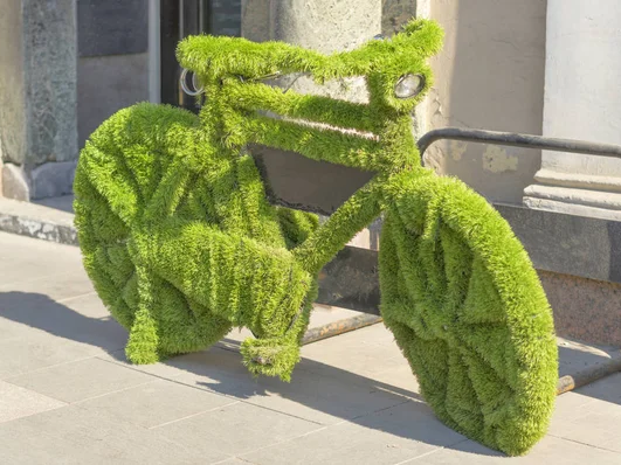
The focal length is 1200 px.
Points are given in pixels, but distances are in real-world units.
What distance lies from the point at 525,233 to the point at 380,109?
169 centimetres

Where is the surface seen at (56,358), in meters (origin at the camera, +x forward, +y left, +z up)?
(5.51, 1.16, -0.58)

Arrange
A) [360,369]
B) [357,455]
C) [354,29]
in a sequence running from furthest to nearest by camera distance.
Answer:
[354,29] → [360,369] → [357,455]

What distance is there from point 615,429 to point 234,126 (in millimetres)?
1944

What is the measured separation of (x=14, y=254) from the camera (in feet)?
25.3

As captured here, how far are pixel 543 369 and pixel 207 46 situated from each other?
76.8 inches

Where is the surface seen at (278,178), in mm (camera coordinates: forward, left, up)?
(4981, 131, 226)

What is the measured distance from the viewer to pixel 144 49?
9.82m

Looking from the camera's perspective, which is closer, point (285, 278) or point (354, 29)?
point (285, 278)

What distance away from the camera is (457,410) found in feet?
14.8

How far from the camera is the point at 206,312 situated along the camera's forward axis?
17.0ft

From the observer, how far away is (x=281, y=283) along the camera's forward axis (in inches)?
190

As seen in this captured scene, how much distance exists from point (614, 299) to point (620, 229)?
1.28 feet

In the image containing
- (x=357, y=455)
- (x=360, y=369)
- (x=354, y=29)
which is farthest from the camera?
(x=354, y=29)

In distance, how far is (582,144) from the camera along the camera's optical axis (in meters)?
5.13

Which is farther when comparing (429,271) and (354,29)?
(354,29)

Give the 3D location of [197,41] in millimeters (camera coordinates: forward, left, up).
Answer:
(5036, 476, 802)

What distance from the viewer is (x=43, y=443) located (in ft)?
14.6

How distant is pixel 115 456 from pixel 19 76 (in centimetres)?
501

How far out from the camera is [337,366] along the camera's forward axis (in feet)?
17.7

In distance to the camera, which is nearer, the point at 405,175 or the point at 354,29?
the point at 405,175

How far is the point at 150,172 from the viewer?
17.3ft

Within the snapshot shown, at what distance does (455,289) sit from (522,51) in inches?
87.1
